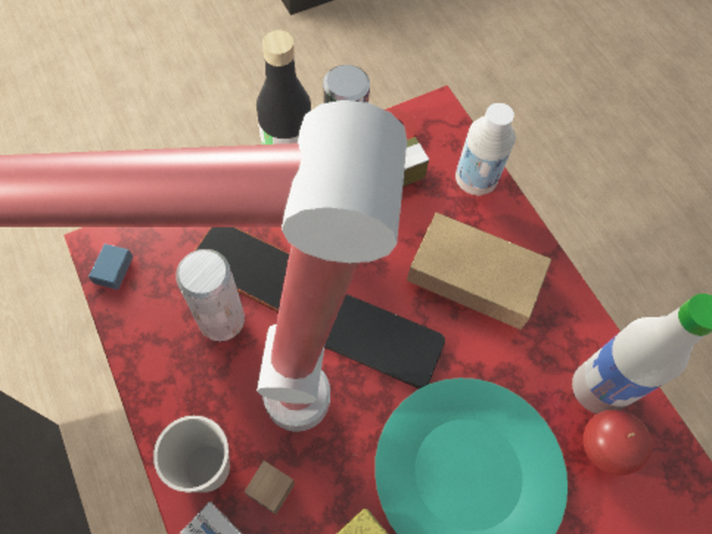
- depth reading for the phone at 385,341 (m): 0.75
- the phone at 385,341 / the plate at 470,477 distance (m): 0.17
- the plate at 470,477 distance to camera (m): 0.70
- distance from the block at 111,266 to the spot at 591,238 (m): 1.15
- the spot at 644,252 to the spot at 378,96 straight line (m): 0.74
- range to the block at 111,266 (m): 0.77
- the spot at 528,475 distance to camera (m): 0.70
- the spot at 591,238 vs the spot at 378,496 depth delta (m): 0.88
